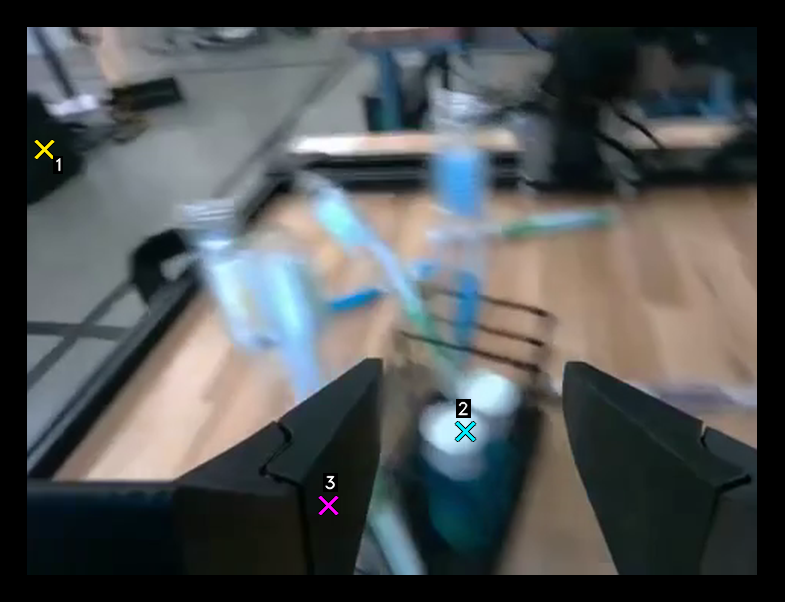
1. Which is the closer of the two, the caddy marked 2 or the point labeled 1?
The caddy marked 2.
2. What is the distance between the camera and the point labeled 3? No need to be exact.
3 inches.
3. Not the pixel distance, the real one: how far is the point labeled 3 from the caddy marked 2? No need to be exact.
6 inches.
